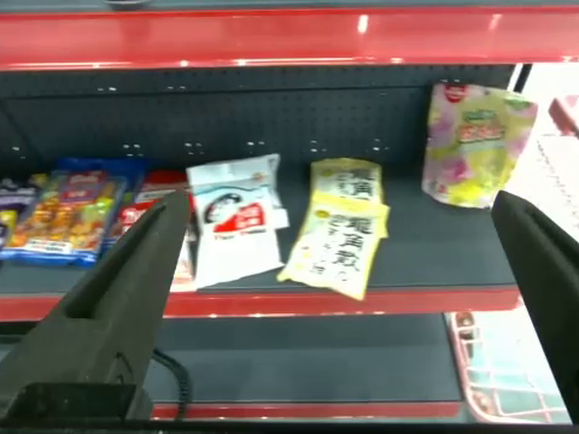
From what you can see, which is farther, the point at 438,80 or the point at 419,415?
the point at 419,415

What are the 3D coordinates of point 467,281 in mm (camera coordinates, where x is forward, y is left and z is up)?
(606, -277, -101)

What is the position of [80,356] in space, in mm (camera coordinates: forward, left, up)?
(70, 36, -24)

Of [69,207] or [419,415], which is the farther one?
[419,415]

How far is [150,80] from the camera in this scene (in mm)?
674

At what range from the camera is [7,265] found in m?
0.666

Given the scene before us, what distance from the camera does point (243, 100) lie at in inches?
27.37

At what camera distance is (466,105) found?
628 millimetres

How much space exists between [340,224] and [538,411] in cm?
66.1

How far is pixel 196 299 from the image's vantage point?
0.611m

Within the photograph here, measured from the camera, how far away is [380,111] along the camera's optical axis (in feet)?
2.288

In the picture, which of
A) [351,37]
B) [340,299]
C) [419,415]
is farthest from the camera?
[419,415]

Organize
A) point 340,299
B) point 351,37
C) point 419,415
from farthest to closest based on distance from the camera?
point 419,415 > point 340,299 > point 351,37

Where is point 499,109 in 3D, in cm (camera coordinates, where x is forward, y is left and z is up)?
(62.0, -33.7, 17.3)

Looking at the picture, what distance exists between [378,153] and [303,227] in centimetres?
22.7

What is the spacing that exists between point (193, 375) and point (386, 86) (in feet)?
2.434

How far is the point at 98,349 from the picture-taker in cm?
7.1

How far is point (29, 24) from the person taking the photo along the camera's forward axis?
31.1 centimetres

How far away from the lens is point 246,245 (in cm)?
63.6

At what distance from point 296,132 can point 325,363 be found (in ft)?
1.747

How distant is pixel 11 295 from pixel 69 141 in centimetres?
30.1

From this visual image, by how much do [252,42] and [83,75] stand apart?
0.486 m

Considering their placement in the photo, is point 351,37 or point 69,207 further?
point 69,207
